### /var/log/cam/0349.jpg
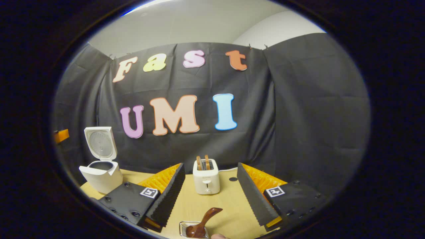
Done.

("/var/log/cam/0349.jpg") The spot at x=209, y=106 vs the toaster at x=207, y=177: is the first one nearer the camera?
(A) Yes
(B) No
(B) No
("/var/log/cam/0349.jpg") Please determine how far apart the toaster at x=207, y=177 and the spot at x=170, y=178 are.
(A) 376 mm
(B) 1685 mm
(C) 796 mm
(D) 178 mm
(A) 376 mm
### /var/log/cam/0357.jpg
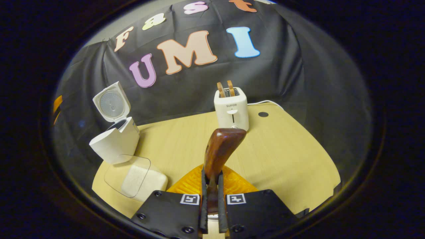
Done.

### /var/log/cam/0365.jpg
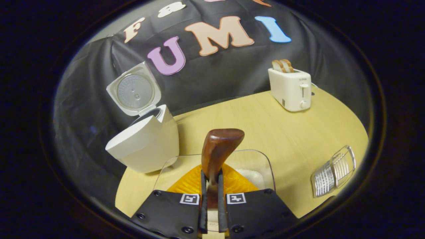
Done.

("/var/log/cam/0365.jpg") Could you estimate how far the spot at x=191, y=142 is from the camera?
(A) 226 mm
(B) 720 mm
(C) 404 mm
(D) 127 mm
(C) 404 mm
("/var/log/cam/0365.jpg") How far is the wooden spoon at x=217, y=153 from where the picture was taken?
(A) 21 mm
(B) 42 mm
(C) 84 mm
(C) 84 mm
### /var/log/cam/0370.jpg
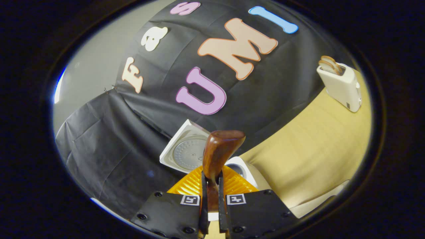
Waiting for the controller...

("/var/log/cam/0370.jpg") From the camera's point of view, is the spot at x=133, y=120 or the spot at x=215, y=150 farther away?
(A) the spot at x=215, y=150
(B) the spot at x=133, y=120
(B) the spot at x=133, y=120
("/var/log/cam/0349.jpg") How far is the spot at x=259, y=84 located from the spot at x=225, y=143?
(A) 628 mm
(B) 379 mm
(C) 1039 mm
(A) 628 mm
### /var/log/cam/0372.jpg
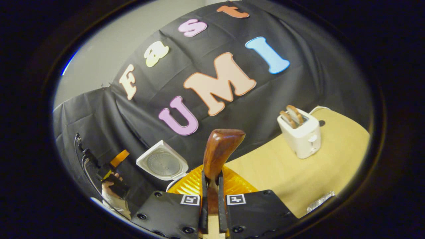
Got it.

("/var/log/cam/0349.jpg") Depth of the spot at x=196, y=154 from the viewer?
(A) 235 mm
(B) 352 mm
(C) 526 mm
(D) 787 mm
(D) 787 mm
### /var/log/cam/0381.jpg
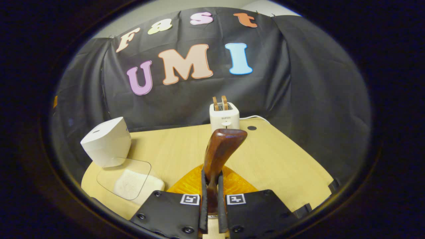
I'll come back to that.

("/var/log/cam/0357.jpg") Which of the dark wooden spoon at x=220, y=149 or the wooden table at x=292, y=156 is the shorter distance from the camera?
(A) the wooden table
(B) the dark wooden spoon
(B) the dark wooden spoon
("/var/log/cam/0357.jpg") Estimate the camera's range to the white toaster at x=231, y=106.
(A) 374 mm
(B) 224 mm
(A) 374 mm
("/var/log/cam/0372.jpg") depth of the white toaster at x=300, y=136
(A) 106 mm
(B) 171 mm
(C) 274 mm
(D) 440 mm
(C) 274 mm
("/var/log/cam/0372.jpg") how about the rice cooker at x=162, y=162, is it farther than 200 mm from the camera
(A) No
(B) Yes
(B) Yes
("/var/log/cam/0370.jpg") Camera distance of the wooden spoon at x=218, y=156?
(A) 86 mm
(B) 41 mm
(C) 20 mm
(A) 86 mm
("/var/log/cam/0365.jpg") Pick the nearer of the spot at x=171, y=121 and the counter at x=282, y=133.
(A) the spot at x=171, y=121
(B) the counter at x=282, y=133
(B) the counter at x=282, y=133
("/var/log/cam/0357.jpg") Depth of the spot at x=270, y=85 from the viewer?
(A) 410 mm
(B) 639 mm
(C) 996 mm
(B) 639 mm
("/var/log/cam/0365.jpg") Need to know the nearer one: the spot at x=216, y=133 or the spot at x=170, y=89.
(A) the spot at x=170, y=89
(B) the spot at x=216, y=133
(B) the spot at x=216, y=133
